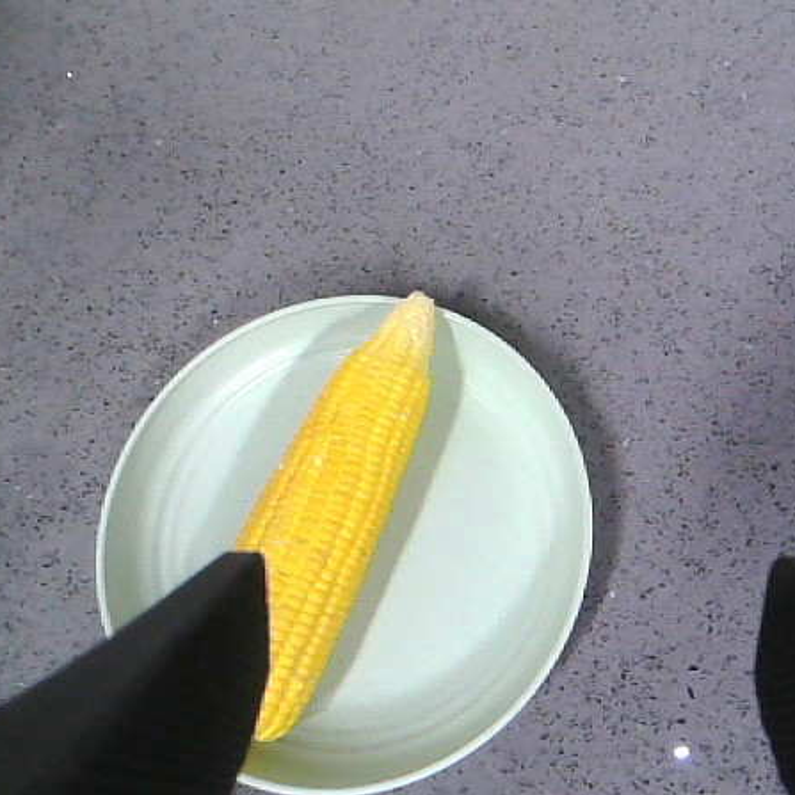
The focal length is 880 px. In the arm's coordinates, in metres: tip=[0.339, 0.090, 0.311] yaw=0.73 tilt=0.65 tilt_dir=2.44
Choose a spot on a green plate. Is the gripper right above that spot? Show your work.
Green plate: pixel (468, 605)
Where the gripper would land: (570, 639)
Offset right in the image ~ -0.040 m
Offset up in the image ~ 0.013 m
Image right, in the arm's axes = (cos(yaw), sin(yaw)) = (cos(0.73), sin(0.73)) = (0.745, 0.667)
Image up, in the arm's axes = (-sin(yaw), cos(yaw)) = (-0.667, 0.745)
Move = offset right * image right + offset up * image up = -0.040 * (0.745, 0.667) + 0.013 * (-0.667, 0.745) = (-0.038, -0.017) m
New position = tip + move = (0.339, 0.090) + (-0.038, -0.017) = (0.301, 0.073) m
Distance to move = sqrt((-0.038)**2 + (-0.017)**2) = 0.042 m
Lined up (within 0.02 m)? 0.042 >= 0.02, so no
